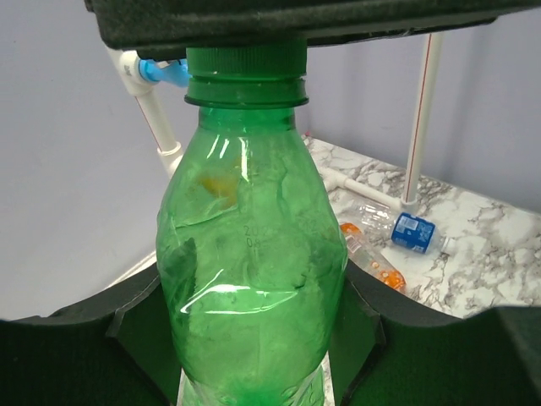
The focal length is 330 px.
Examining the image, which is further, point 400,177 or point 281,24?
point 400,177

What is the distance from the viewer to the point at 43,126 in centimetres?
52.4

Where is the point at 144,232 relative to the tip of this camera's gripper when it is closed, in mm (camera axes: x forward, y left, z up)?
(598, 284, -38)

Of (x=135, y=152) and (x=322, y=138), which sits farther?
(x=322, y=138)

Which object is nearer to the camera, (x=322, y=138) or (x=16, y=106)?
(x=16, y=106)

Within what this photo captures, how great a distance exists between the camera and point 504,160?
72.1cm

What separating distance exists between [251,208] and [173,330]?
4.8 centimetres

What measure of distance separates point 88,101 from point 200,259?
1.938 feet

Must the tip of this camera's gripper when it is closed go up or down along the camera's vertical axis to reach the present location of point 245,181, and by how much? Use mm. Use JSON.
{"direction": "up", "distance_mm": 25}

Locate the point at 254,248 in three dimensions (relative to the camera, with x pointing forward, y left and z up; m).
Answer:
(0.082, 0.005, -0.010)

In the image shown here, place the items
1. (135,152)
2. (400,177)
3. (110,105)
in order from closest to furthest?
(110,105) → (135,152) → (400,177)

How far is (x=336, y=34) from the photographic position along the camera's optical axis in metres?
0.063

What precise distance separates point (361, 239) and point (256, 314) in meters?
0.584

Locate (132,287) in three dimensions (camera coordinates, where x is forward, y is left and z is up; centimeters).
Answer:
(9.3, 4.0, -2.3)

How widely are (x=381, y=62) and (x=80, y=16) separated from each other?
2.029ft

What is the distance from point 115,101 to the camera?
0.591 meters

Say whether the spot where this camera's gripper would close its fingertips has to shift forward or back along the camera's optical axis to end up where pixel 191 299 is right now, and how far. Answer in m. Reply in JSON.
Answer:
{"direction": "back", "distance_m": 0.062}

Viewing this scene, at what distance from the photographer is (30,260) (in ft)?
1.921

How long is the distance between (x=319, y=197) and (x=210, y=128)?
0.034 meters

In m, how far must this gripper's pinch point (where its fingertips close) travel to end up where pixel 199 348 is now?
0.064

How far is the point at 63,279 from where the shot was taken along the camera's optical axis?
646 millimetres

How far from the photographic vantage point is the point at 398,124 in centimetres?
84.7

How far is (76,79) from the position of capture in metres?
0.533

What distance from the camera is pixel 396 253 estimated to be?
672 mm

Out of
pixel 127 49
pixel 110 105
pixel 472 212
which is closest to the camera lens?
pixel 127 49

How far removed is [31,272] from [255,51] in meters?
0.699

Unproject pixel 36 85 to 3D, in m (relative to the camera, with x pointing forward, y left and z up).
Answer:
(0.498, 0.360, 0.184)
